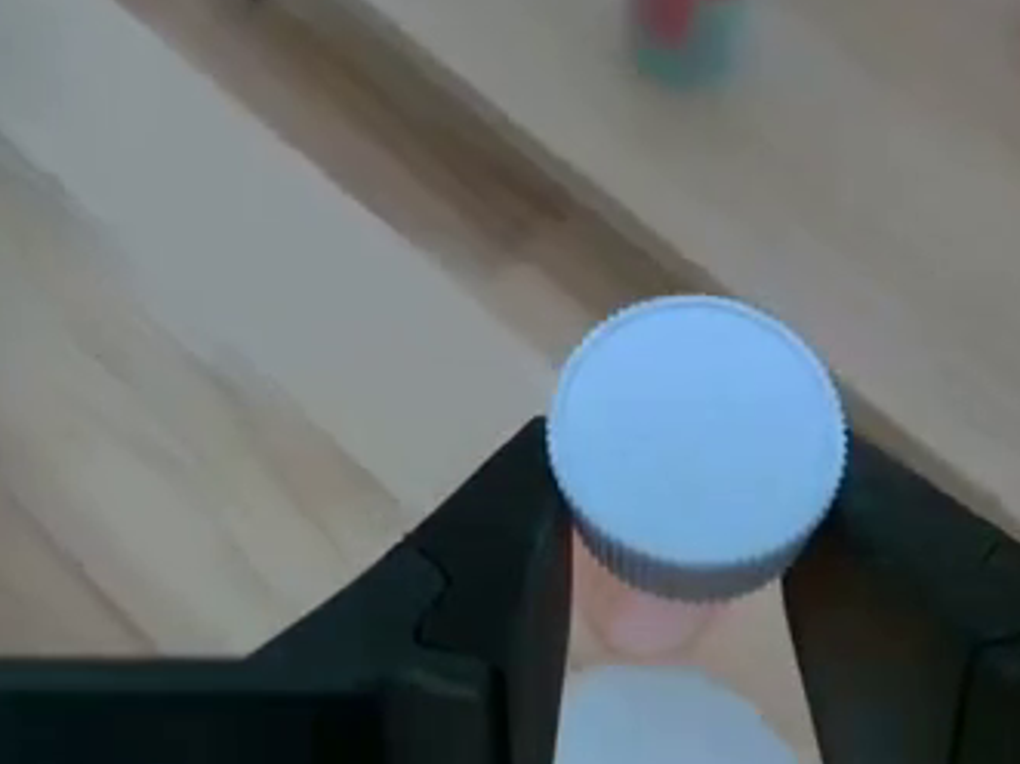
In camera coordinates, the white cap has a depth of 0.091 m.
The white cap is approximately 0.027 m in width.
